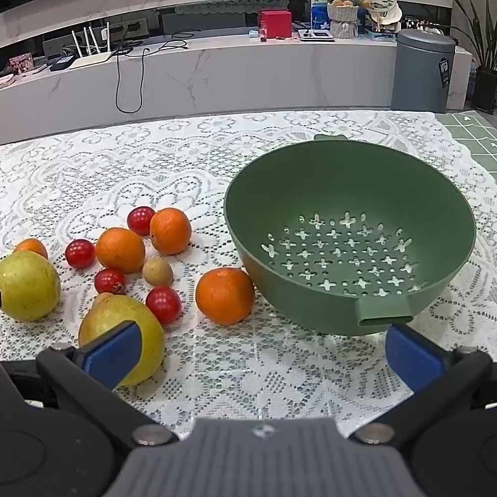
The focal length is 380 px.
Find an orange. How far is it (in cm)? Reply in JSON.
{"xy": [224, 292], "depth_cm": 27.6}
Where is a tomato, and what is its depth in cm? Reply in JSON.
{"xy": [165, 304], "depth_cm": 28.6}
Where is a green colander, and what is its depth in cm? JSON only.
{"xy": [350, 235], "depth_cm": 37.0}
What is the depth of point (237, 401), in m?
0.25
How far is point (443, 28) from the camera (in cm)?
158.0
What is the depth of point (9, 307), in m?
0.27
